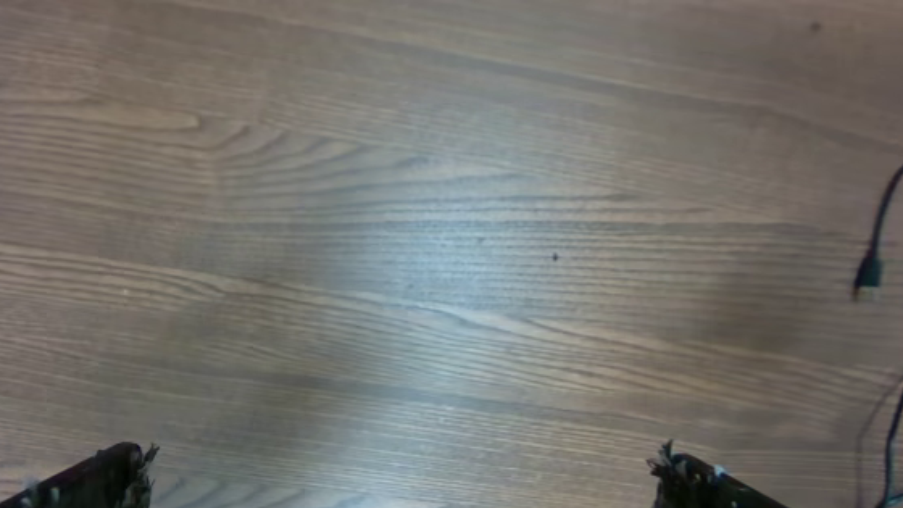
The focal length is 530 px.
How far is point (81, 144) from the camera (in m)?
0.403
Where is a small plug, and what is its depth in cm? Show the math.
Pixel: (868, 274)
Edges: (861, 298), (876, 254)
Size in pixels = sqrt((876 - 861)^2 + (298 - 254)^2) = 46 px
Actual size ≈ 4.4 cm
Distance from the camera = focal length * actual size / size in pixels = 530 * 4.4 / 46 = 50.7 cm
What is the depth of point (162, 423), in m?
0.409
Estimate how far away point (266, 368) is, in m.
0.418
